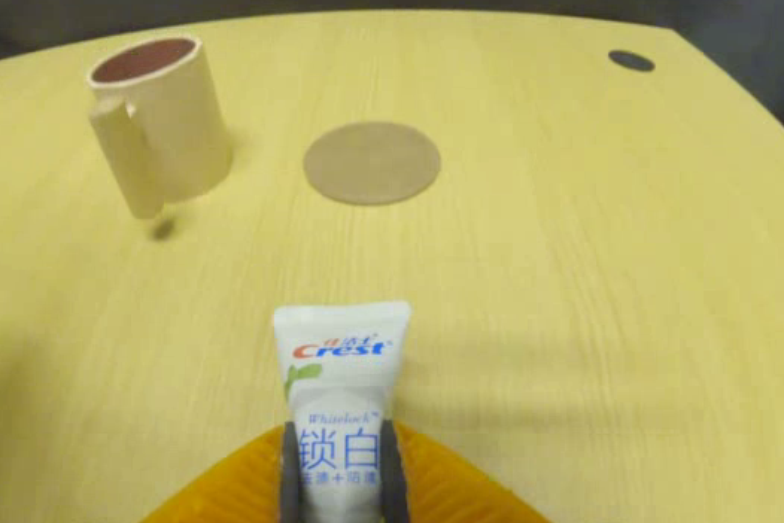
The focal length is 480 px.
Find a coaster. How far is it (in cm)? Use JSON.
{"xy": [376, 157], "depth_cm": 32.8}
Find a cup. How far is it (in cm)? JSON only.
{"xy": [157, 119], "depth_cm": 26.4}
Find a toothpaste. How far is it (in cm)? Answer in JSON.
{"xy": [342, 343], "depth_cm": 16.1}
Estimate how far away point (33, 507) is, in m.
0.155
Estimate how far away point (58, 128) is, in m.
0.405
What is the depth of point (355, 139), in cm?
34.6
